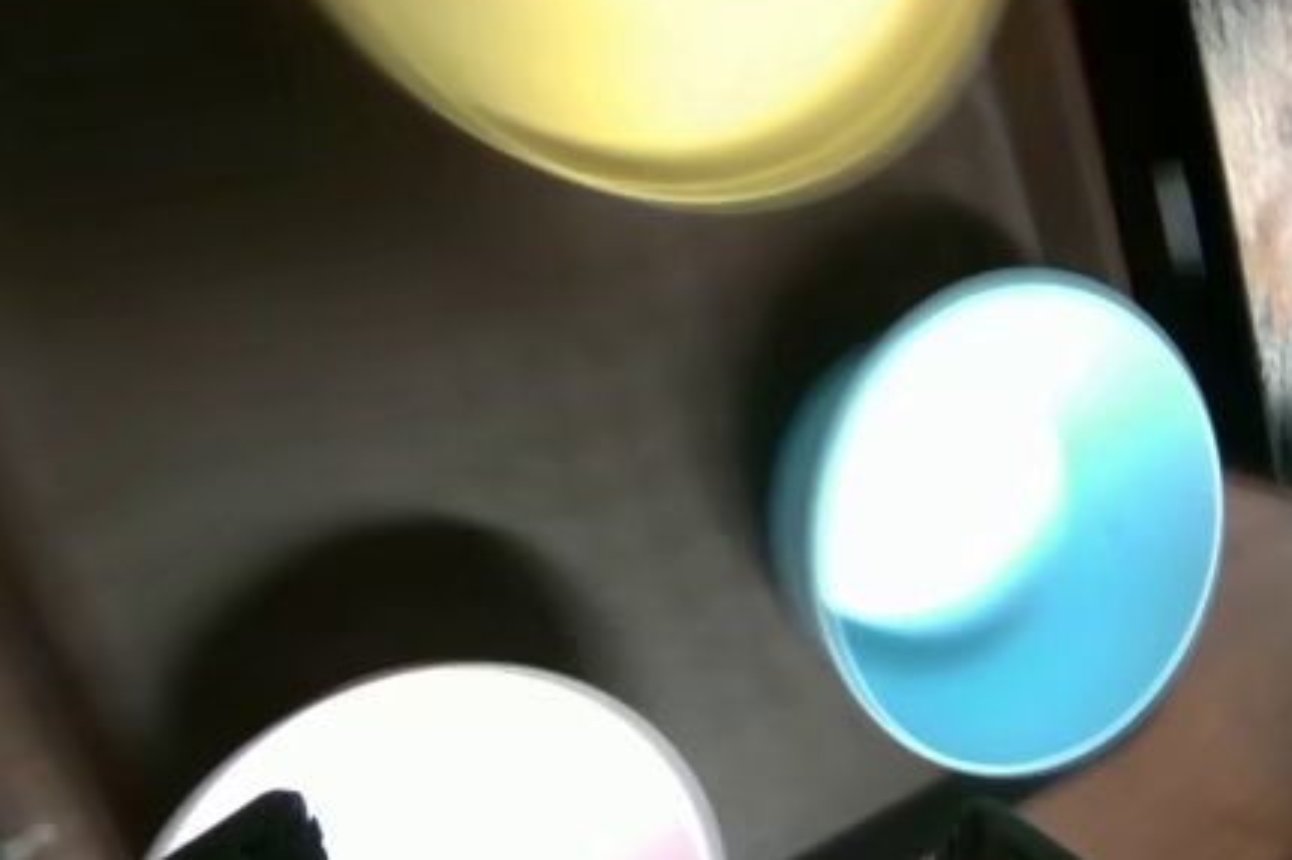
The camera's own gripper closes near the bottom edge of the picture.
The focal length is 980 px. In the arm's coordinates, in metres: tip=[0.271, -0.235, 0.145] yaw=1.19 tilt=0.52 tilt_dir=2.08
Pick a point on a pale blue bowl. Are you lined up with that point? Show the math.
Pale blue bowl: pixel (1008, 684)
Where the gripper would land: (419, 602)
Offset right in the image ≈ 0.155 m
Offset up in the image ≈ -0.026 m
Image right, in the arm's axes = (cos(yaw), sin(yaw)) = (cos(1.19), sin(1.19)) = (0.372, 0.928)
Image up, in the arm's axes = (-sin(yaw), cos(yaw)) = (-0.928, 0.372)
Move = offset right · image right + offset up · image up = 0.155 · (0.372, 0.928) + (-0.026) · (-0.928, 0.372) = (0.082, 0.134) m
New position = tip + move = (0.271, -0.235) + (0.082, 0.134) = (0.353, -0.101) m
Distance to move = √(0.082² + 0.134²) = 0.157 m
Lined up (within 0.02 m)? 0.157 ≥ 0.02, so no
